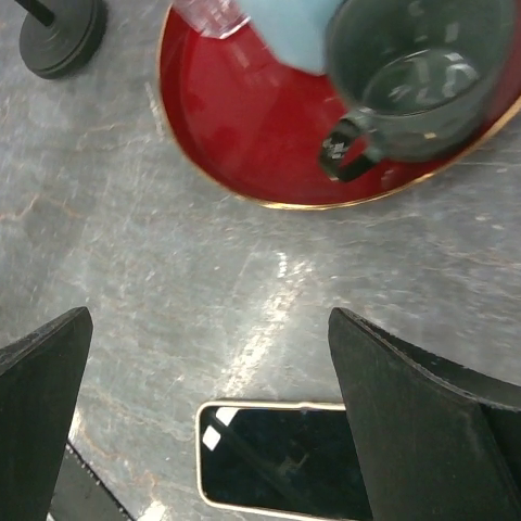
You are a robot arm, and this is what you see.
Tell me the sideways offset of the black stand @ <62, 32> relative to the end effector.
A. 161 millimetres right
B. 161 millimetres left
B
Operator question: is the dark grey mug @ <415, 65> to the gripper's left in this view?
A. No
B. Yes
A
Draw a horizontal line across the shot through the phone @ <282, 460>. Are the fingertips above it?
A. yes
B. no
A
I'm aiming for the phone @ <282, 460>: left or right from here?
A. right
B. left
A
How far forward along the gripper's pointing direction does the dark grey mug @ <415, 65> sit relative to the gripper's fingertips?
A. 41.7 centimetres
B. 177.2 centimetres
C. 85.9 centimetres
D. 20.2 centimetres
D
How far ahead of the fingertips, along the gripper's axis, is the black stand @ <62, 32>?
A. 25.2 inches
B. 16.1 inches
B
